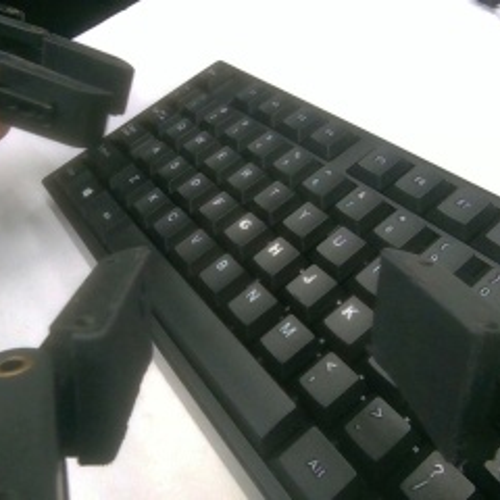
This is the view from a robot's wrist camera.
Going from the black keyboard at column 240, row 182 to the space bar at column 261, row 409, what are the camera-frame left/right, up/down and forward/back distances?
Answer: 0.4 centimeters right, 7.8 centimeters down, 6.1 centimeters back
If the gripper fingers can only open to 4 centimeters, is the space bar at column 261, row 409 narrow enough to fit between them? True or false?
Answer: true
